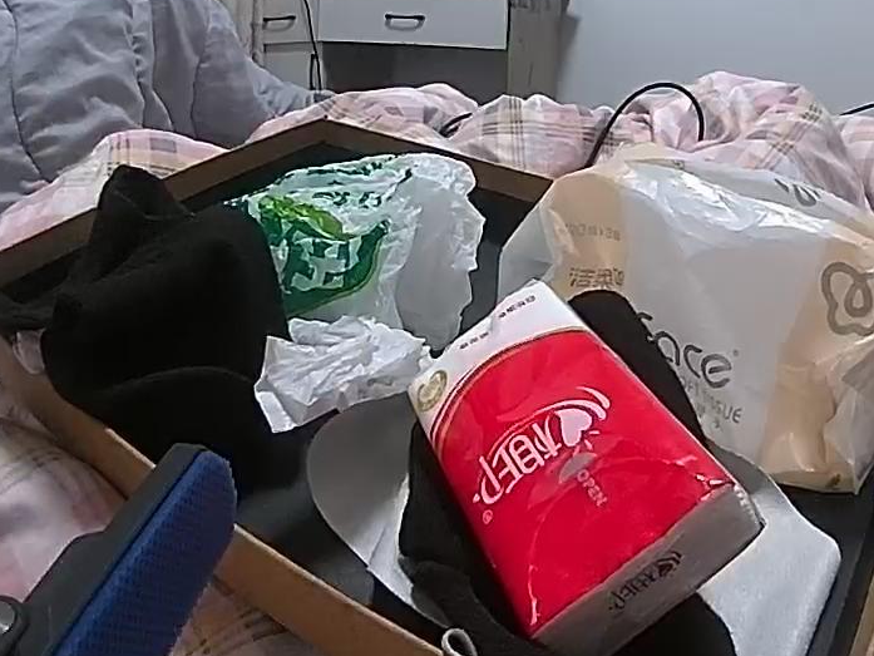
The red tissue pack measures 4.9 cm across.
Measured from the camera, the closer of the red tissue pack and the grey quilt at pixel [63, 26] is the red tissue pack.
